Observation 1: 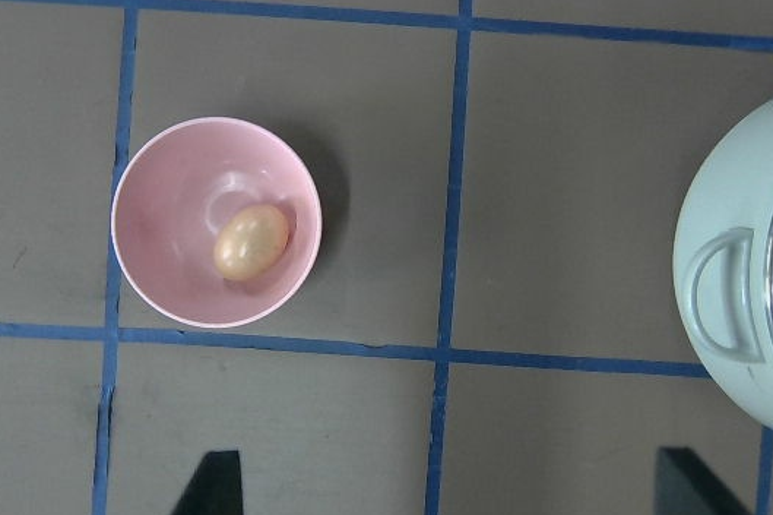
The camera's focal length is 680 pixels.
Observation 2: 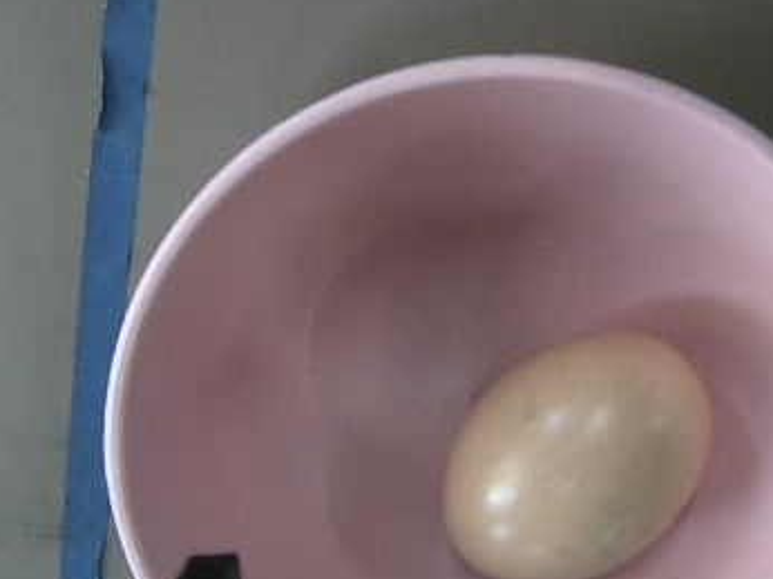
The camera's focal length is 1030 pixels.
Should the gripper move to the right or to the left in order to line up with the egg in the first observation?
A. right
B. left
B
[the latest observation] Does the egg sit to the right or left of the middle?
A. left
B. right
B
